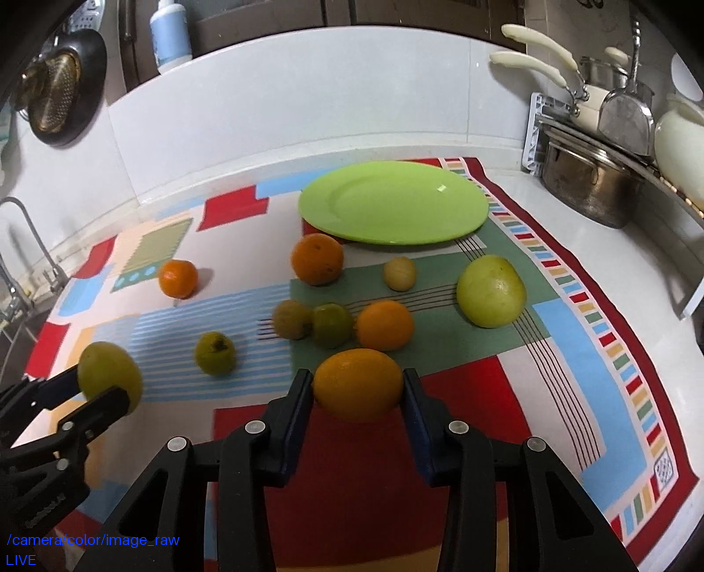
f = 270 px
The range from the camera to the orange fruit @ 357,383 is 4.0 inches.
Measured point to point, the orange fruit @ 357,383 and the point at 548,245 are 10.7 inches apart.
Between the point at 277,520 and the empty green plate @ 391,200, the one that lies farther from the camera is the empty green plate @ 391,200.
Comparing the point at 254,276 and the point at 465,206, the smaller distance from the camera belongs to the point at 254,276.
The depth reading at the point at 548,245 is 9.5 inches.
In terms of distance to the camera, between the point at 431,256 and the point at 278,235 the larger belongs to the point at 278,235.
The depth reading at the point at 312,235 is 8.2 inches.
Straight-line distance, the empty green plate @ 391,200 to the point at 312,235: 5.6 inches.
